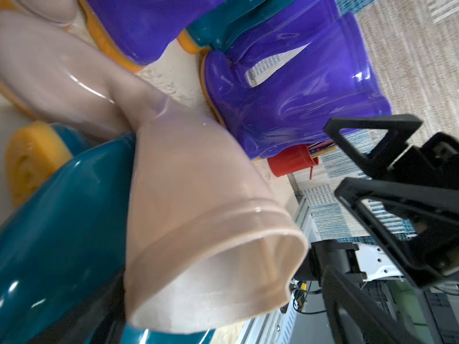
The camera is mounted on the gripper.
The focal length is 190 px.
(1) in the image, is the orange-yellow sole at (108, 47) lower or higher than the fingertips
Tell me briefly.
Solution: In the image, the orange-yellow sole at (108, 47) appears higher than the fingertips.
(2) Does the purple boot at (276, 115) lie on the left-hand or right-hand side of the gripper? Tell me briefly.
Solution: Right, as far as I can tell.
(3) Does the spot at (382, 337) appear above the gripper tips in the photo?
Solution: No.
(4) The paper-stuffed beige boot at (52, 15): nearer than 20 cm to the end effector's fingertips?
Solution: no
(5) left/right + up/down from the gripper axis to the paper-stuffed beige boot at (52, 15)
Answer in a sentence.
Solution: The alignment correction needed for the paper-stuffed beige boot at (52, 15) in the gripper's frame is 17.5 cm left and 12.8 cm up.
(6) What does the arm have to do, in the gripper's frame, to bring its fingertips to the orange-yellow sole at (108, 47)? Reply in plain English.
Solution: To get to the orange-yellow sole at (108, 47): 15.6 cm left, 10.6 cm up and 22.3 cm forward.
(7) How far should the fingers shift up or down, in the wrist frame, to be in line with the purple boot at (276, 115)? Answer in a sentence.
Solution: Offset is 1.3 cm up.
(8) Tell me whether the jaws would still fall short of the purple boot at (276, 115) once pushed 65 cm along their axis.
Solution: no
